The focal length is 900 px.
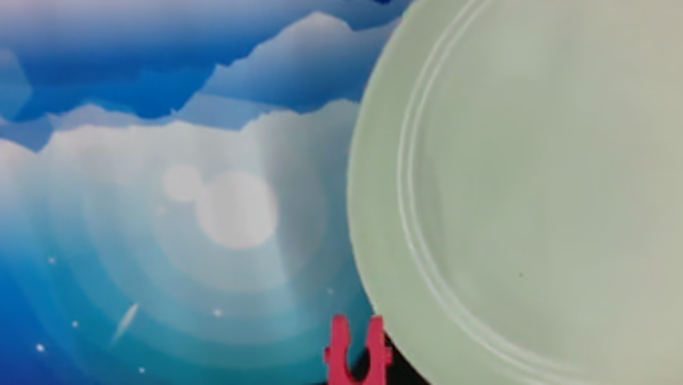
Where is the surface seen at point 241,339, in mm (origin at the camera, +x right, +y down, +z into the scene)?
(-38, 56, 340)

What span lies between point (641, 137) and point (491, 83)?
0.058 meters

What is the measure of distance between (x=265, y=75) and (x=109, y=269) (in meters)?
0.092

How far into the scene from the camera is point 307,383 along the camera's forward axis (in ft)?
1.139

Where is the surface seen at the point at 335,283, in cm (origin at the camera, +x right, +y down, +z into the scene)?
(-0.2, 3.4, 33.3)

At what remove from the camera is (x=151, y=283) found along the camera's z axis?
33.2 centimetres

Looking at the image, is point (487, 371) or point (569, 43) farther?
point (487, 371)

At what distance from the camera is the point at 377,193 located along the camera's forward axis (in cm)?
29.6

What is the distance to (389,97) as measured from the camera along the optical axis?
282 millimetres

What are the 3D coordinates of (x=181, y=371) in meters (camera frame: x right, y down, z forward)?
(-0.061, 0.069, 0.345)

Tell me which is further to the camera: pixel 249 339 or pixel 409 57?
pixel 249 339

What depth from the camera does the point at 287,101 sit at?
1.013 feet

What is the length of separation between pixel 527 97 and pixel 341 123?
0.063m

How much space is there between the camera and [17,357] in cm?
34.1

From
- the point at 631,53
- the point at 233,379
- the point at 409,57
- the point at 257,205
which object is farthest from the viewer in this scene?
the point at 233,379

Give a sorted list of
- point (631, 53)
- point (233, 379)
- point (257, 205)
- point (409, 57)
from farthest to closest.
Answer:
point (233, 379) → point (257, 205) → point (631, 53) → point (409, 57)

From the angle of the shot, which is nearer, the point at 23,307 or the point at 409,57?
the point at 409,57

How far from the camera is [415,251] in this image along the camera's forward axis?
31.0 cm

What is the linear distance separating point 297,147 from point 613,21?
0.113m

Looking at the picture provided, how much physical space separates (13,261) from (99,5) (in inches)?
3.89

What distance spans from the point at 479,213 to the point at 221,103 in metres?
0.097

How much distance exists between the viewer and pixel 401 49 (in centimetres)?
27.3

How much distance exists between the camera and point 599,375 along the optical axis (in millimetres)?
335
